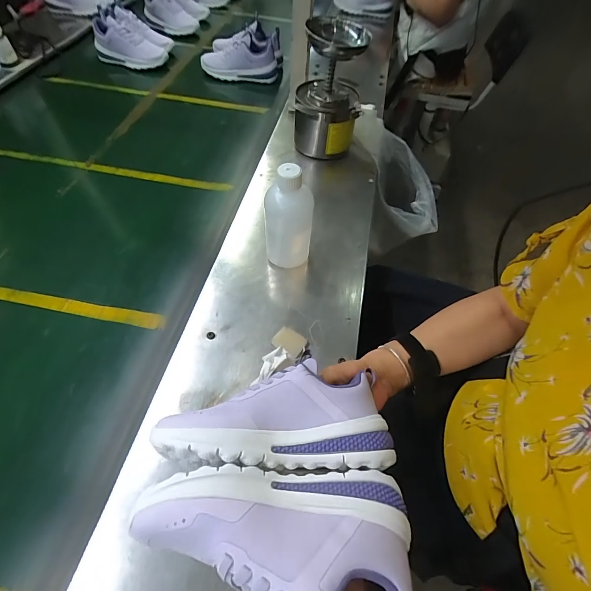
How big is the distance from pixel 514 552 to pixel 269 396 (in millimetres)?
294

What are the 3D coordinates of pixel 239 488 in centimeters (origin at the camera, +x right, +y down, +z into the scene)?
(-4.5, 15.6, 26.1)

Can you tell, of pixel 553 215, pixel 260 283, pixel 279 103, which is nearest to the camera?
pixel 260 283

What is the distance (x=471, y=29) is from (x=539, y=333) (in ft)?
6.11

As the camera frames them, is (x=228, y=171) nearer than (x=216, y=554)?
No

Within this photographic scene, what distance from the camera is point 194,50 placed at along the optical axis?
113.6 cm

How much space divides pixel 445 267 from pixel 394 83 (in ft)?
3.47

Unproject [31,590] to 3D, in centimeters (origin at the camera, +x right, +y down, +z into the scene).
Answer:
(-28.6, 32.0, 35.1)

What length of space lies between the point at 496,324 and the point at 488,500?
19.7 cm

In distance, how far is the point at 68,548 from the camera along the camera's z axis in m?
0.37

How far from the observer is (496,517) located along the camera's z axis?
339mm

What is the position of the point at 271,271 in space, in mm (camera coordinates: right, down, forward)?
(-42, -41, 566)

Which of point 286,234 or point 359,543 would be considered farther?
point 286,234

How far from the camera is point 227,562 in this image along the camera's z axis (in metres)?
0.23

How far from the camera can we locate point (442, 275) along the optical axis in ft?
6.57

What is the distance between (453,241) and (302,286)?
1.69 meters

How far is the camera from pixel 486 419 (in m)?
0.36

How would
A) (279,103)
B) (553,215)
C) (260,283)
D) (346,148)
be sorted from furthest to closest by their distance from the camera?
(553,215) → (279,103) → (346,148) → (260,283)

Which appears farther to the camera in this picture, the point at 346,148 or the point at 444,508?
the point at 346,148

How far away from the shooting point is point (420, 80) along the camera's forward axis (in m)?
1.69

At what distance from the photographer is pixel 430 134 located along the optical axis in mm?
1719

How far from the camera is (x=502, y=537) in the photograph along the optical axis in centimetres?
33.6

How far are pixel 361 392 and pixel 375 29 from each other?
2.08 meters
